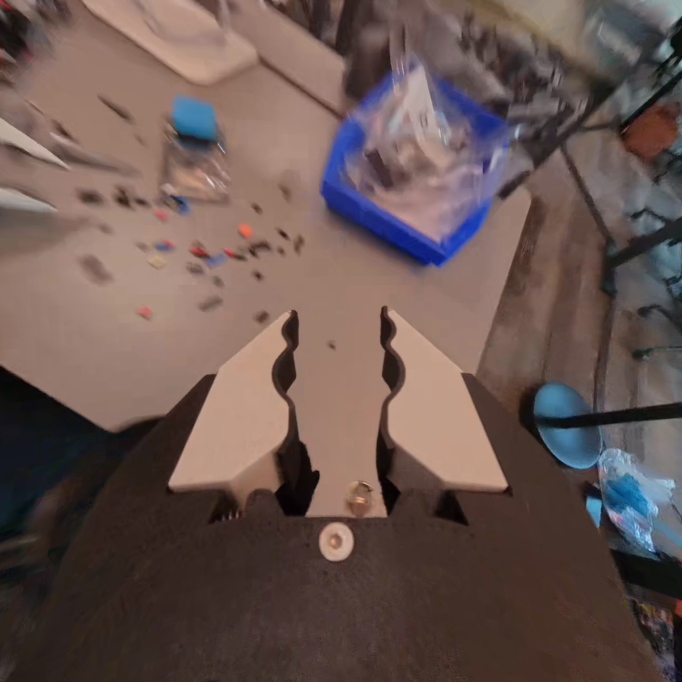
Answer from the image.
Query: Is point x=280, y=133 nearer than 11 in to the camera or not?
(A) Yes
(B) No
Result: B
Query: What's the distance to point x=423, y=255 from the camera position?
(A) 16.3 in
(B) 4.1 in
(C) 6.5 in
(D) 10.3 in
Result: A
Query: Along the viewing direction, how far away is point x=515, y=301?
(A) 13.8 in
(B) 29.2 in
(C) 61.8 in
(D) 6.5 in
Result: C
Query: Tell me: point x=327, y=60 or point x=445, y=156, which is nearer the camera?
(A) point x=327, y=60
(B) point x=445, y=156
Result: B
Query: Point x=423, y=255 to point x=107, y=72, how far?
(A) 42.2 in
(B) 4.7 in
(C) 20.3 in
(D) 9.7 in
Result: C
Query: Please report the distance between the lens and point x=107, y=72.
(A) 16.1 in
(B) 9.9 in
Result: A
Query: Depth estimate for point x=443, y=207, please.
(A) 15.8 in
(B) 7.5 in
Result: A
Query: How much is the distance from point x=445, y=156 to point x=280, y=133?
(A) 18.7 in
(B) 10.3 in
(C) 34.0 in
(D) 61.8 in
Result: B
